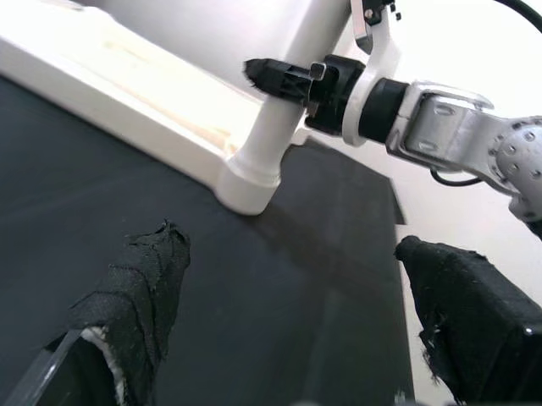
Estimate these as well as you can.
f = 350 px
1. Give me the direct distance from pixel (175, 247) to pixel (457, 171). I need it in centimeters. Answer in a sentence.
The segment joining pixel (175, 247) and pixel (457, 171) has a length of 22.0 centimeters.
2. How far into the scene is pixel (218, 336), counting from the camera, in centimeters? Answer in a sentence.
The estimated depth of pixel (218, 336) from the camera is 22.8 centimeters.
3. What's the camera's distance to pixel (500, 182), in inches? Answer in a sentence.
Measured from the camera, pixel (500, 182) is 8.9 inches away.
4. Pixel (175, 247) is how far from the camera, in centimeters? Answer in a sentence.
Pixel (175, 247) appears at a camera distance of 9.1 centimeters.
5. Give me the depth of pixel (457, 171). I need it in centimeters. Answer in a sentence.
The depth of pixel (457, 171) is 24.4 centimeters.
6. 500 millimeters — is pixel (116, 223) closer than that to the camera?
Yes
